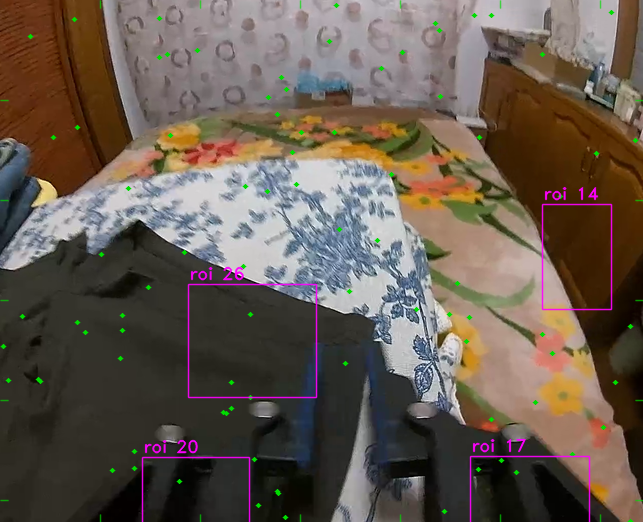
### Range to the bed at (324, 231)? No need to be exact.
0.24 m

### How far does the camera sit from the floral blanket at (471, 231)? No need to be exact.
0.63 m

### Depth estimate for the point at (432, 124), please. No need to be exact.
1.10 m

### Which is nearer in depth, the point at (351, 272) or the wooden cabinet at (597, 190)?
the point at (351, 272)

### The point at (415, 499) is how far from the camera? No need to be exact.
0.10 m

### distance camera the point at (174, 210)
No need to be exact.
0.27 m

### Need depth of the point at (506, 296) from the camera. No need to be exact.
0.50 m

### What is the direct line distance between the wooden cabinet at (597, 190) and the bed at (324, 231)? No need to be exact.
1.12 m

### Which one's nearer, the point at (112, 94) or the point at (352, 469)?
the point at (352, 469)

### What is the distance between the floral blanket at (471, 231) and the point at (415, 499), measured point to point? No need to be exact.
0.62 m

